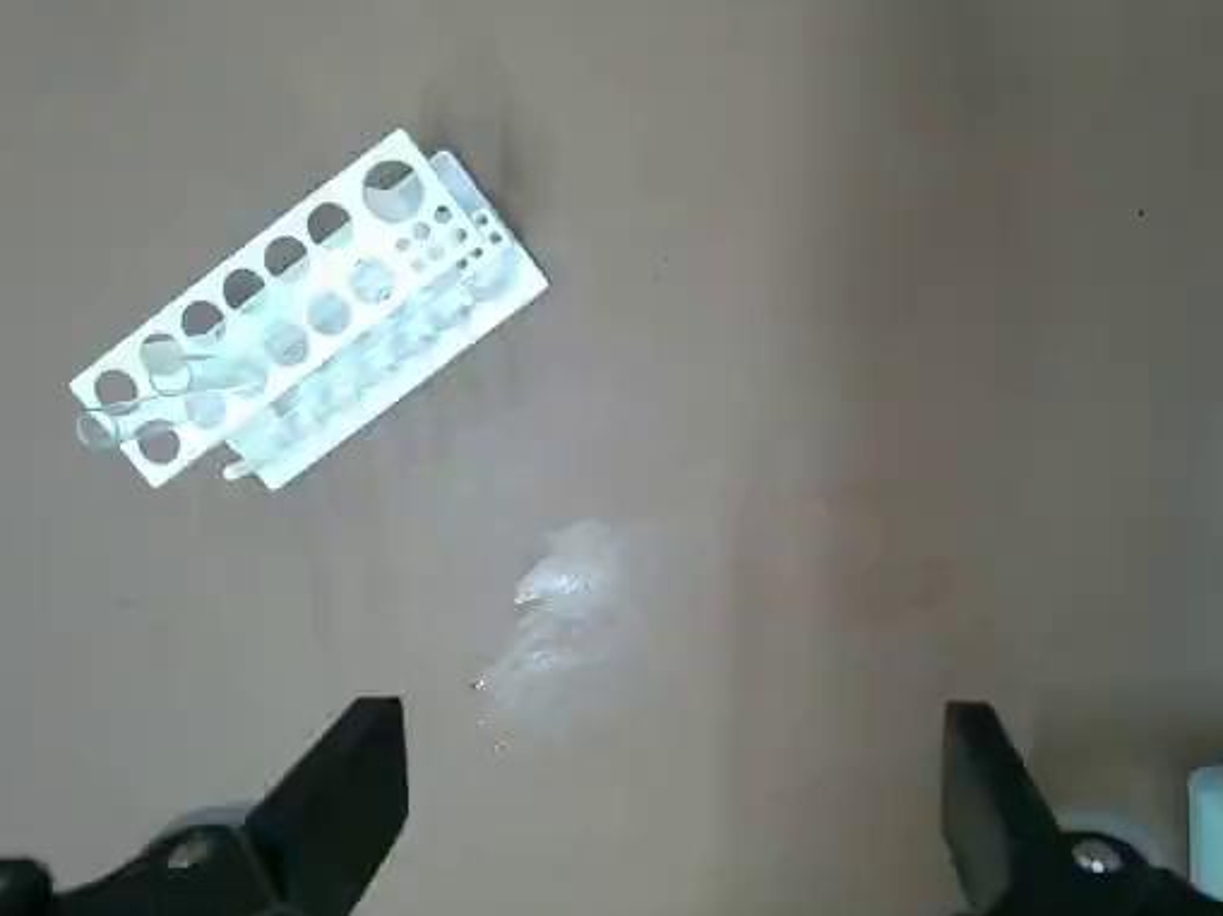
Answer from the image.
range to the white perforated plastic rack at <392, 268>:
47.1 cm
